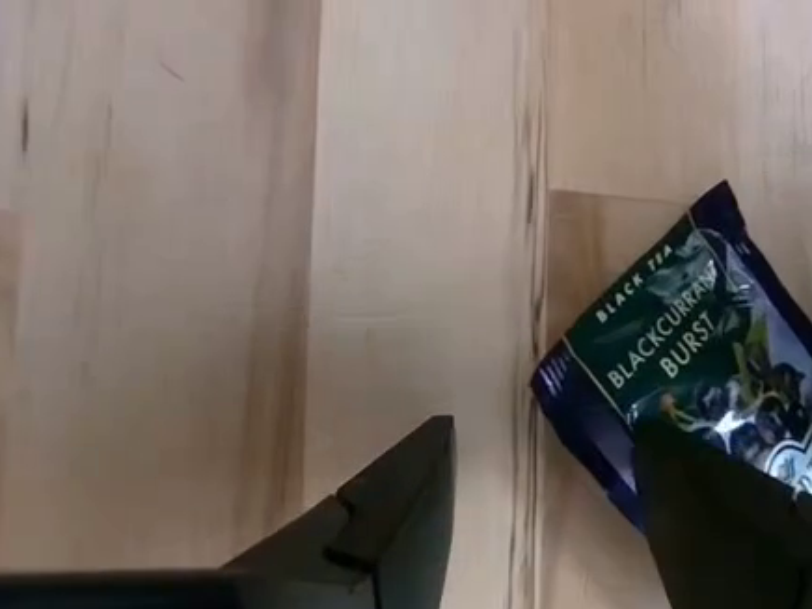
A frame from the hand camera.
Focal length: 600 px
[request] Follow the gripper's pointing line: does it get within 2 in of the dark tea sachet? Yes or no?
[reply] yes
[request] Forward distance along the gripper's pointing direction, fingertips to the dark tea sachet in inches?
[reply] 0.5 in
